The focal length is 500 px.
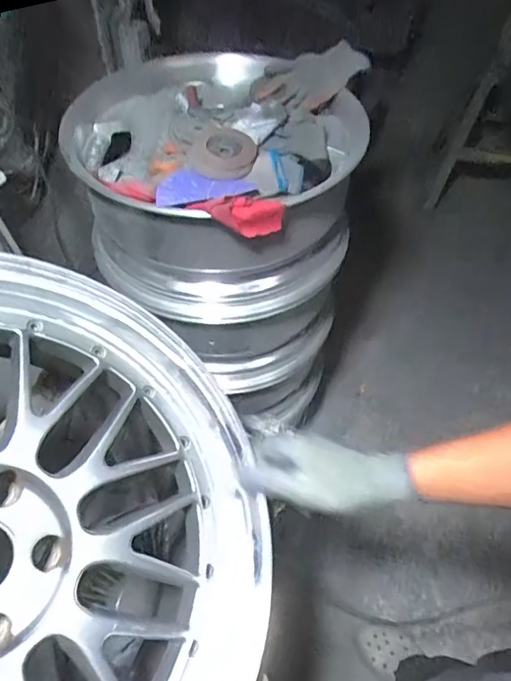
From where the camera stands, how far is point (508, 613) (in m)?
1.083

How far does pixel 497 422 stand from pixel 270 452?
151.5 cm

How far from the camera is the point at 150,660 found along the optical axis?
1.546ft

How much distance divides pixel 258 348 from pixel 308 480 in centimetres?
49.7

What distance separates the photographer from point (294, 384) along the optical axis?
1.190 metres

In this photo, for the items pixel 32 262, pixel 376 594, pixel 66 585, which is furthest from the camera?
pixel 376 594

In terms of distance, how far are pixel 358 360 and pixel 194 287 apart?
889mm

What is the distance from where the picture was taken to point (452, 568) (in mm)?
1126

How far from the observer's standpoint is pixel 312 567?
3.810ft

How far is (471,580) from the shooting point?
3.658ft

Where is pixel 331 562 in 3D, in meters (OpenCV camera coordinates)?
(0.178, 0.519, 1.163)

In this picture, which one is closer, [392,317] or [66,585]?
[66,585]

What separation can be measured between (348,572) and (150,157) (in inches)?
38.84

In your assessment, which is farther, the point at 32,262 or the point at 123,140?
the point at 123,140

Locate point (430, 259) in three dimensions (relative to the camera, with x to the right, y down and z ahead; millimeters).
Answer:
(526, -244, 1494)

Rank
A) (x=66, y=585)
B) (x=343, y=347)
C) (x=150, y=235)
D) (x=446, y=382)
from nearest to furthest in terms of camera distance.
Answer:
(x=66, y=585)
(x=150, y=235)
(x=343, y=347)
(x=446, y=382)

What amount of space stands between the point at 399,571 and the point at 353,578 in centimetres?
10.8

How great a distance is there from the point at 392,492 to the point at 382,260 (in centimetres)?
111.8

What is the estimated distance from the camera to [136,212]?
0.701m

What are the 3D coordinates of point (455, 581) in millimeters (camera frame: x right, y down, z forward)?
(451, 544, 1123)

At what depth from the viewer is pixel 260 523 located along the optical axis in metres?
0.498

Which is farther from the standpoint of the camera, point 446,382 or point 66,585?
point 446,382

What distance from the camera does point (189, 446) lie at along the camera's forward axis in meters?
0.532
